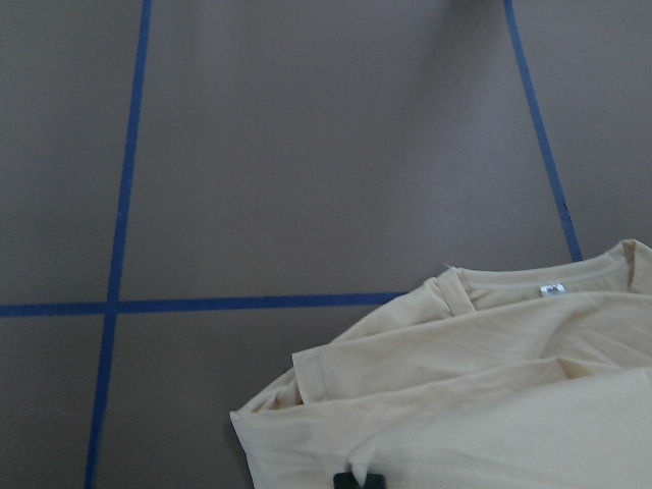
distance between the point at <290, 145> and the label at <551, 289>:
266 mm
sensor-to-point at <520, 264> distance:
417 mm
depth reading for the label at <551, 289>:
400 mm
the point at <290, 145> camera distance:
452 mm
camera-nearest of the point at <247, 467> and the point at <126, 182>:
the point at <247, 467>
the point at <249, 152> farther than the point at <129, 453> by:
101 mm
